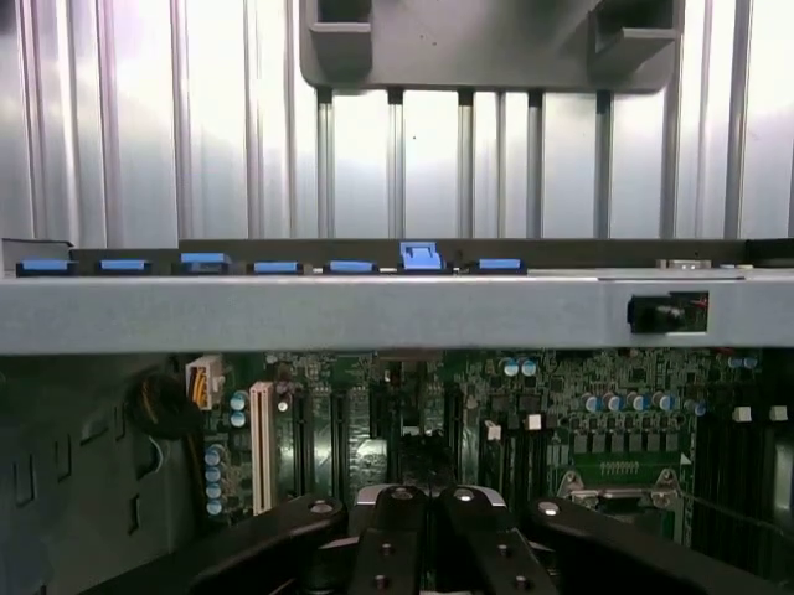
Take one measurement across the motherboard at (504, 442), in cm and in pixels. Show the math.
Real size ≈ 27.3 cm
Edges: (204, 436), (695, 446)
Apparent size = √((695 - 204)² + (446 - 436)²) = 491 px
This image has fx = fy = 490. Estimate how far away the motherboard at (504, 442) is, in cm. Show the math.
Depth = focal length × real size / apparent size = 490 × 27.3 / 491 = 27.2 cm
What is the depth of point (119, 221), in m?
0.27
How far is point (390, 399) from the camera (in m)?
0.26
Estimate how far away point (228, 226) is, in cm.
27.1
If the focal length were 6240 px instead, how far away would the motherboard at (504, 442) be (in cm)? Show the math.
Depth = focal length × real size / apparent size = 6240 × 27.3 / 491 = 346.9 cm
